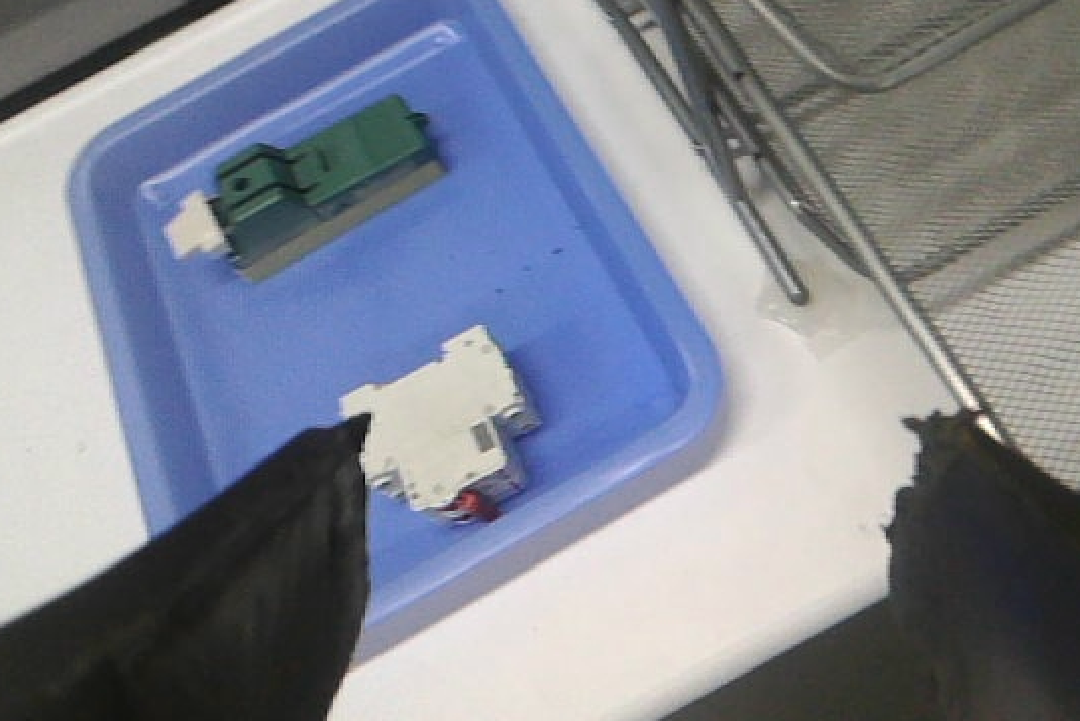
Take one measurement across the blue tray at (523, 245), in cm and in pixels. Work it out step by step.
Real size ~ 25.4 cm
Edges: (131, 454), (607, 180)
Size in pixels = sqrt((607 - 131)**2 + (454 - 180)**2) = 549 px
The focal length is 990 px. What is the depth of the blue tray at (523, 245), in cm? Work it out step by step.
Depth = focal length * real size / size in pixels = 990 * 25.4 / 549 = 45.8 cm
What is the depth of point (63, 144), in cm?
60.0
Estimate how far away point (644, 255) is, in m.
0.45
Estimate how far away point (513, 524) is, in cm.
40.8
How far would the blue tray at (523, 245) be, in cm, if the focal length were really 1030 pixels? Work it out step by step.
Depth = focal length * real size / size in pixels = 1030 * 25.4 / 549 = 47.7 cm
